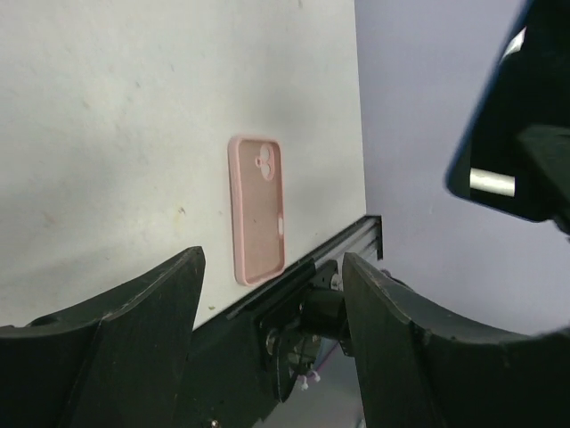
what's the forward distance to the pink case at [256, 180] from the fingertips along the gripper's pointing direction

Approximately 181 mm.

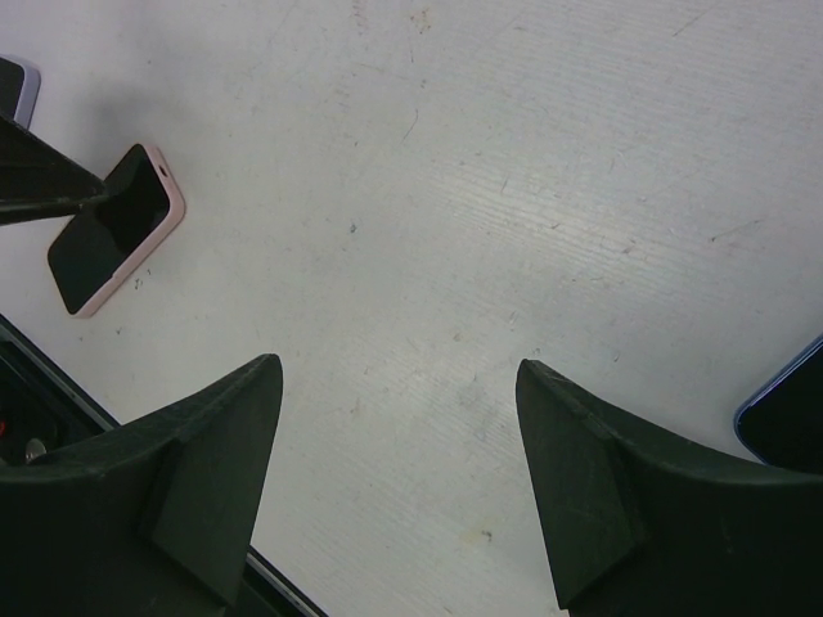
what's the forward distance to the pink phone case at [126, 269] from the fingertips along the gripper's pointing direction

Approximately 191 mm.

